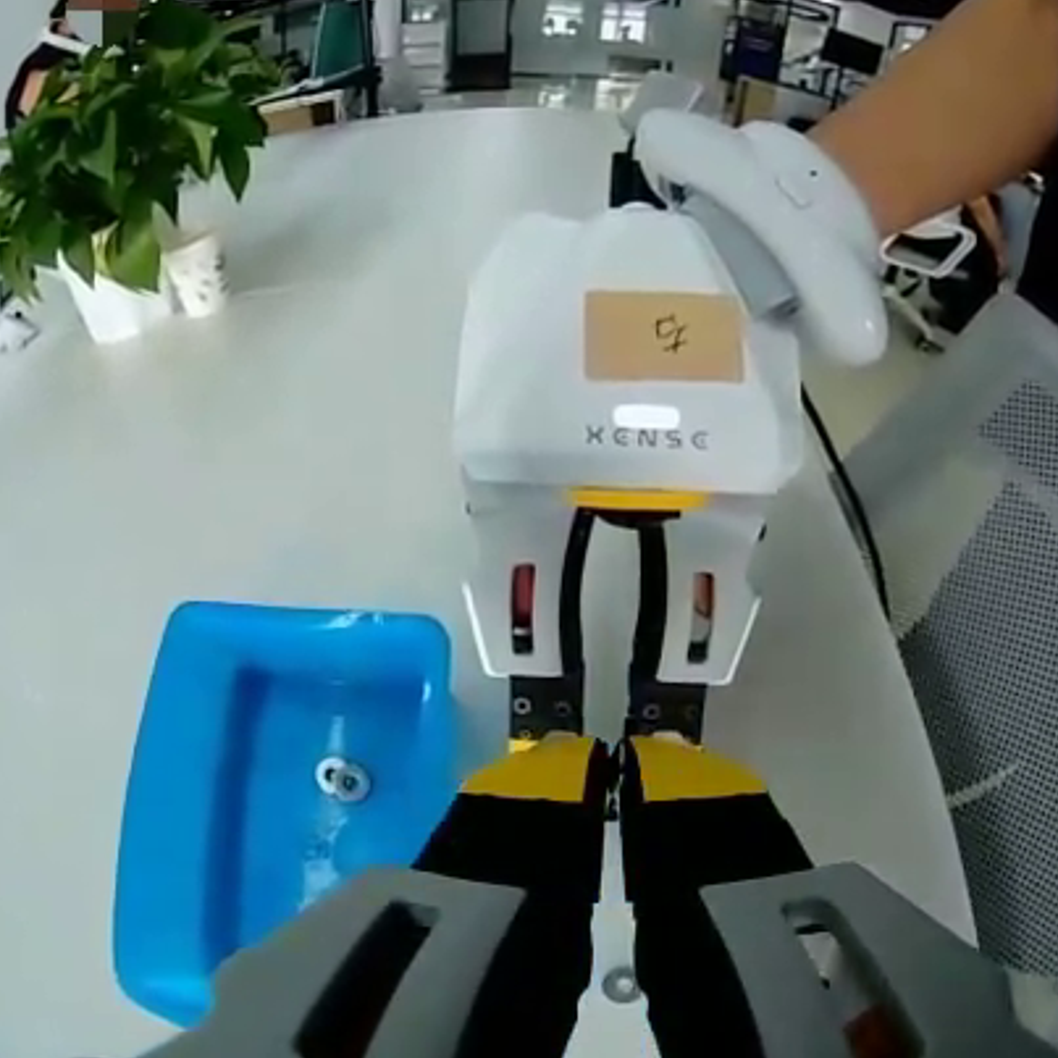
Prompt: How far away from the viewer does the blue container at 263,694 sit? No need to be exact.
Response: 0.20 meters.

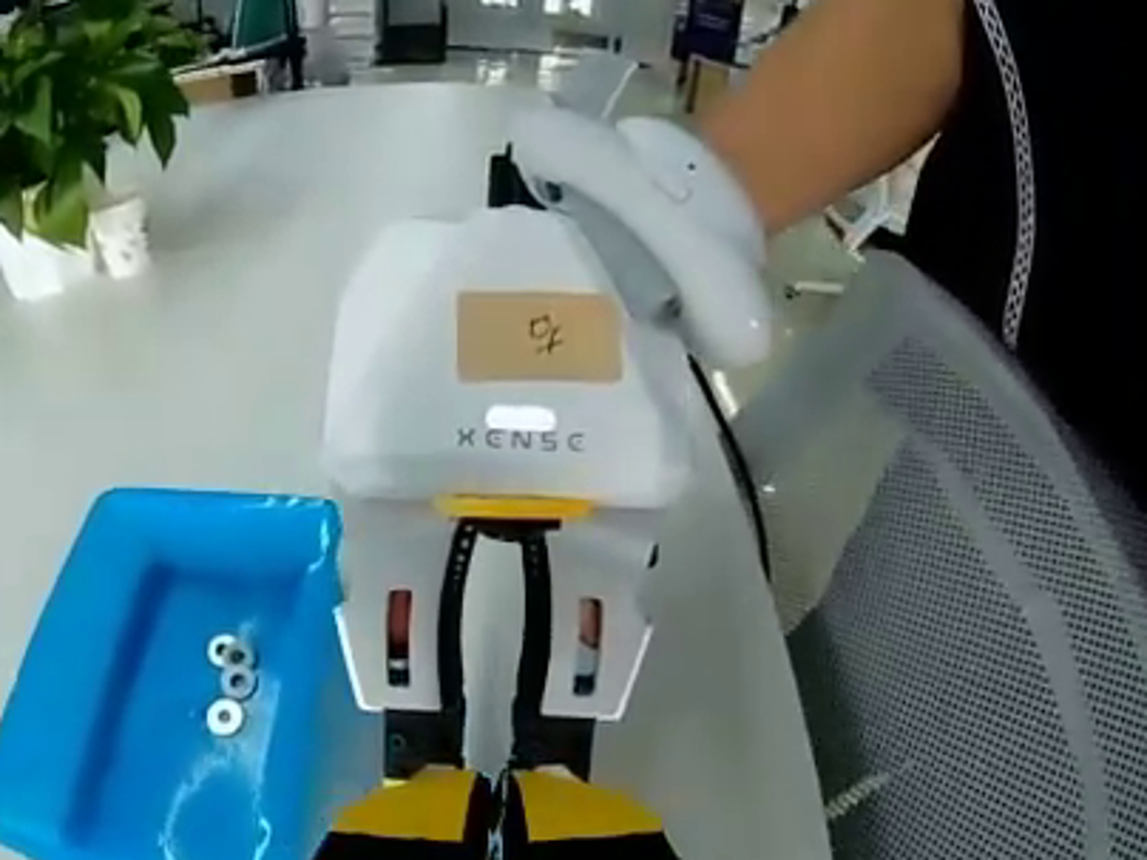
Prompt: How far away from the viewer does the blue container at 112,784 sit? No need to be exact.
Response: 0.19 meters.

